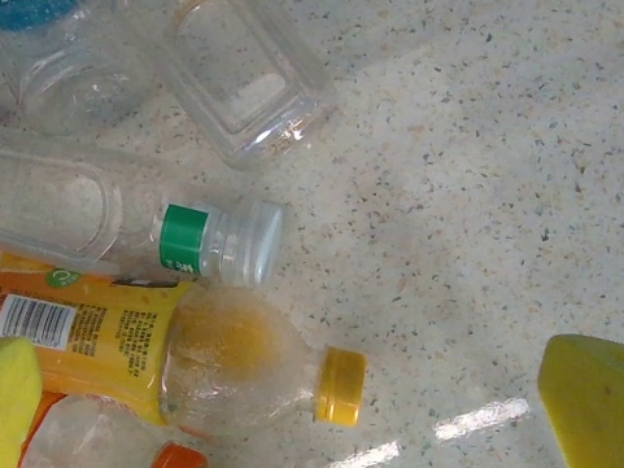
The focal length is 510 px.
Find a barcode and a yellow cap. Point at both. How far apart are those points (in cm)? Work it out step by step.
Barcode: at (42, 322), depth: about 21.6 cm
Yellow cap: at (339, 388), depth: about 20.7 cm
Offset in the image plane: about 12.9 cm
Depth offset = 21.6 - 20.7 = 0.9 cm
Straight-line distance = sqrt(offset in the image plane^2 + depth offset^2) = sqrt(12.9^2 + 0.9^2) = 12.9 cm
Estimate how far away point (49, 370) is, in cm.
21.6
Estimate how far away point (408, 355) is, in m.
0.244
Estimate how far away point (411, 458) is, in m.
0.241
